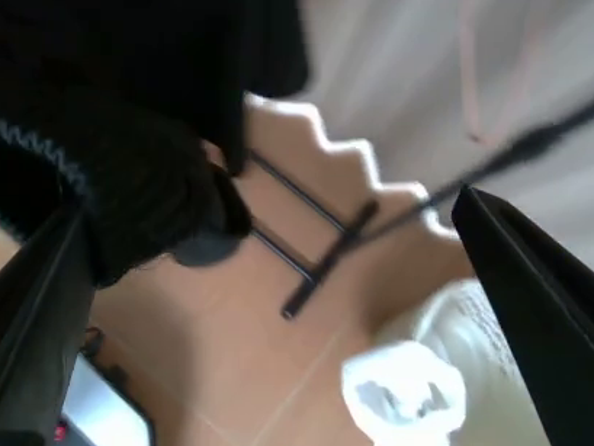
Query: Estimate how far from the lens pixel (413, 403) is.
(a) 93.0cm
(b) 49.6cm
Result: (a)
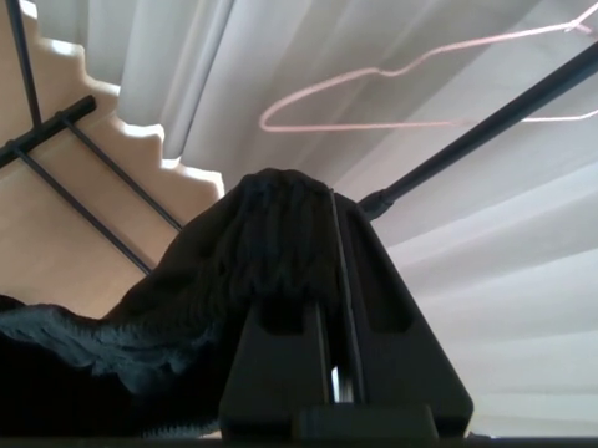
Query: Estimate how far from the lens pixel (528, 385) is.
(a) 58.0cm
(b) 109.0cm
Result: (b)
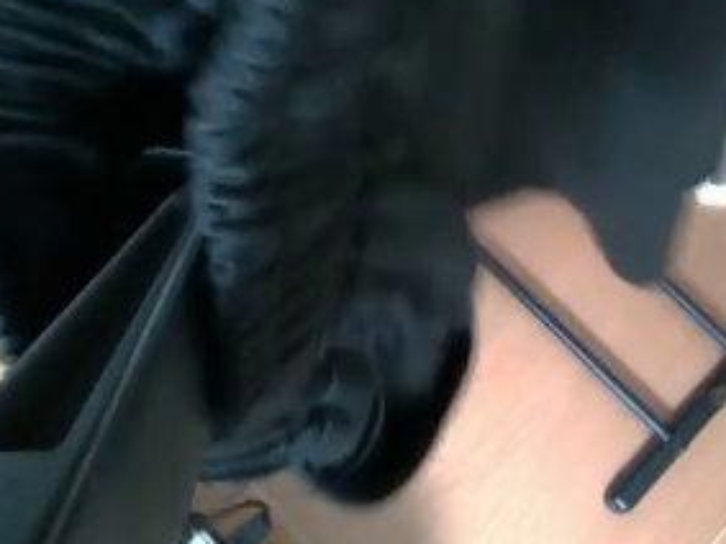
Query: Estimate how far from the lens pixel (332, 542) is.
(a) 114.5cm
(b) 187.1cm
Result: (a)
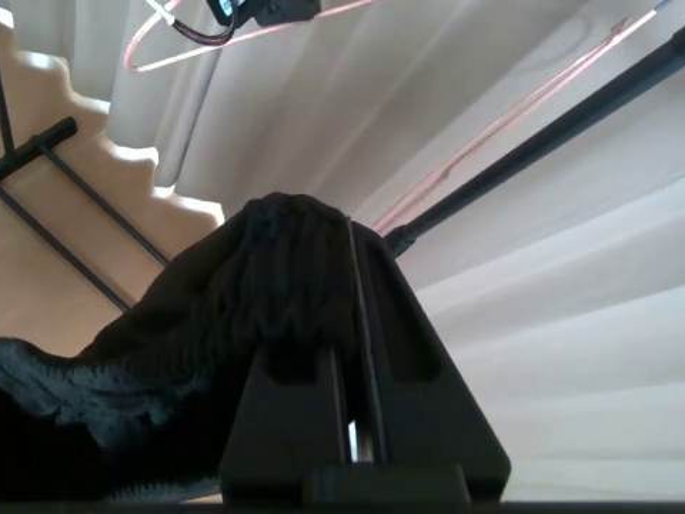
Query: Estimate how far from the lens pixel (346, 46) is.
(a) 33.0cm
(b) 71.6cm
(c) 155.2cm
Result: (b)
